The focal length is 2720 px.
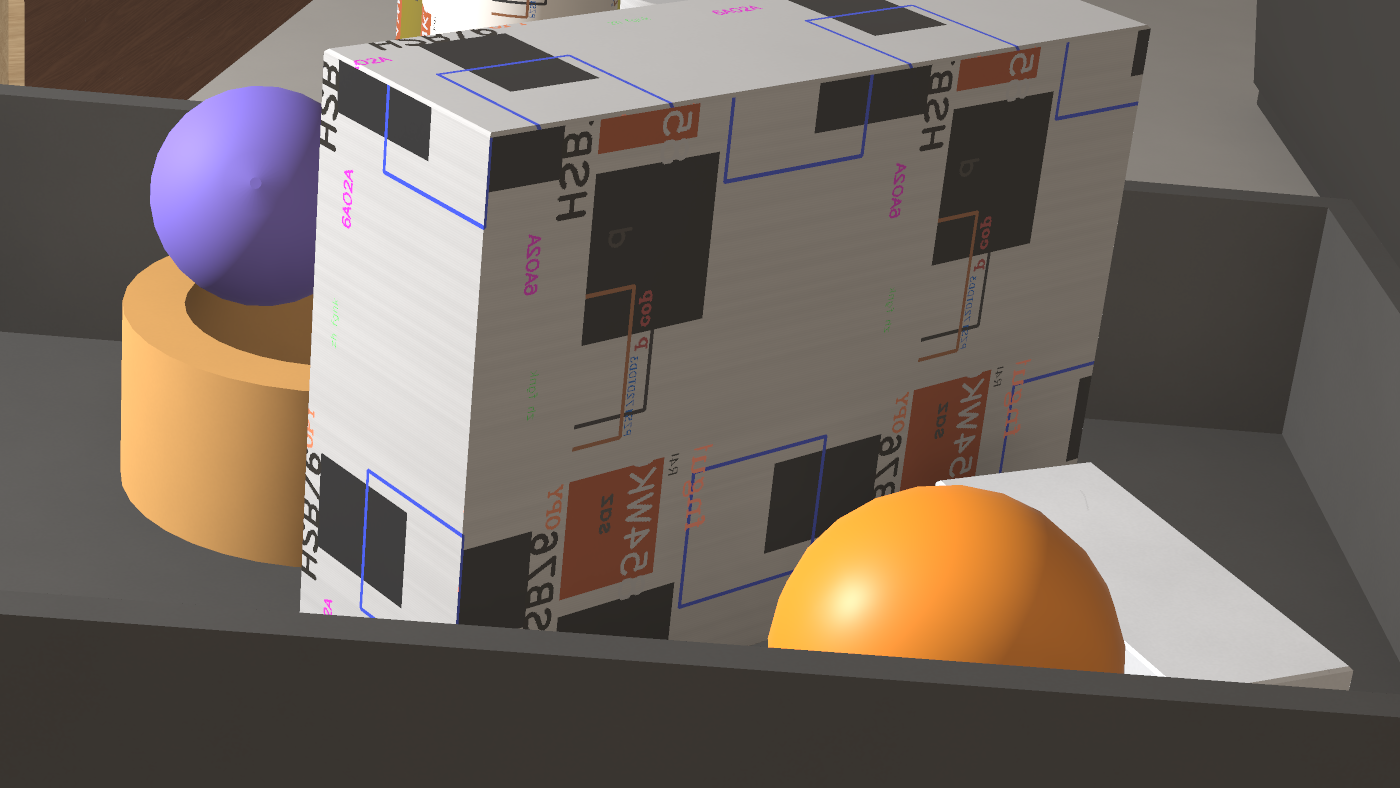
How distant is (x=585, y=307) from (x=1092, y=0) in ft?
2.369

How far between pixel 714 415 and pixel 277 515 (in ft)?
0.396

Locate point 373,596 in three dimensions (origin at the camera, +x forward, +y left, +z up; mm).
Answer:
(617, 74, -46)

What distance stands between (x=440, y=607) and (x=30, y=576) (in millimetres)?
122

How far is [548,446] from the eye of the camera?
59.0 cm

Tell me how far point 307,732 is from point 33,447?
242mm

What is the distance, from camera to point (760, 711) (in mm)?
509

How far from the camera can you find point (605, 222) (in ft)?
1.891

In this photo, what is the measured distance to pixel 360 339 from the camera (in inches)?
23.62

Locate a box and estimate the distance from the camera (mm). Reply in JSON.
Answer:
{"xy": [694, 295], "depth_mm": 602}

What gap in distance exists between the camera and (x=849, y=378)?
64.7cm

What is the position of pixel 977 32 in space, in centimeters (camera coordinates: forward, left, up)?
(65.0, -6.6, 8.6)

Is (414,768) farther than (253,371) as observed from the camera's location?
No

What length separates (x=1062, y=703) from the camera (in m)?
0.510

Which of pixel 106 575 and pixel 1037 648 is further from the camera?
pixel 106 575

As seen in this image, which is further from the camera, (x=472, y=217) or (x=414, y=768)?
(x=472, y=217)

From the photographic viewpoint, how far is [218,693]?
1.656 ft

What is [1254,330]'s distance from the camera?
79.7cm
